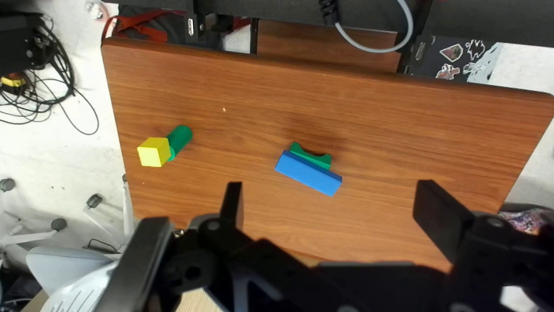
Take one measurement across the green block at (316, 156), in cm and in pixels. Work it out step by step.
True size ≈ 6.2 cm
Endpoints: (291, 144), (330, 163)
Apparent size = √((330 − 291)² + (163 − 144)²) = 43 px
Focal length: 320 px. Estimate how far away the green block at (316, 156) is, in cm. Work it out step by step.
Distance from the camera = focal length × true size ÷ apparent size = 320 × 6.2 ÷ 43 = 46.1 cm
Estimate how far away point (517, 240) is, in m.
0.112
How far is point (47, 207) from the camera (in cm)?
184.3
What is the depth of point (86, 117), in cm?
145.1
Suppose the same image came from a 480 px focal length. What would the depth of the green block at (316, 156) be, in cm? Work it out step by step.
Distance from the camera = focal length × true size ÷ apparent size = 480 × 6.2 ÷ 43 = 69.2 cm
